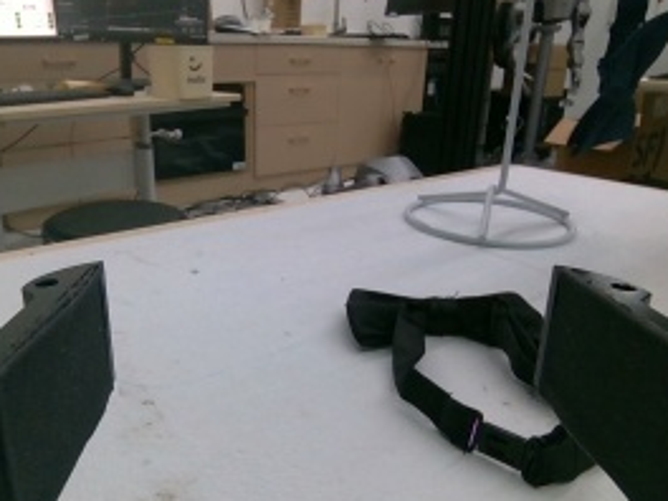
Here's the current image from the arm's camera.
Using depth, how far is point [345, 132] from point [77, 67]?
60.0 in

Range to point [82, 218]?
46.2 in

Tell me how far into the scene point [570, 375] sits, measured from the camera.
3.8 in

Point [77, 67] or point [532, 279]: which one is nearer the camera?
point [532, 279]

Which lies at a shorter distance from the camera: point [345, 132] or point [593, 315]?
point [593, 315]

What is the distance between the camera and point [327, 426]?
8.4 in

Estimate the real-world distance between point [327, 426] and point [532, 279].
8.2 in

